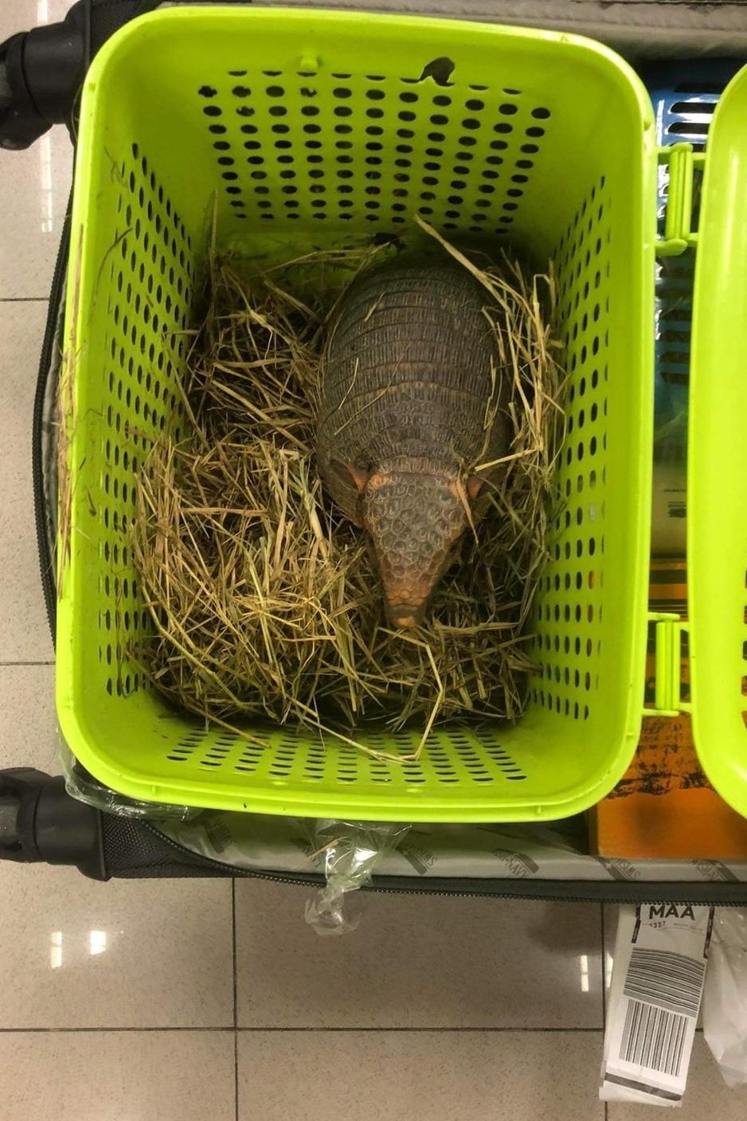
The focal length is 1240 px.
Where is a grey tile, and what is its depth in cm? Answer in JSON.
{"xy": [419, 965], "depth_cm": 94.0}
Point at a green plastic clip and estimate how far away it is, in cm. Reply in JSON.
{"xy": [678, 198], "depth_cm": 67.8}
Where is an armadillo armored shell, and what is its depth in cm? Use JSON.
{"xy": [411, 376], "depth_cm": 75.7}
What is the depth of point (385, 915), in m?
0.941
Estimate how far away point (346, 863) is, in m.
0.721
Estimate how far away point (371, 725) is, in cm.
82.7
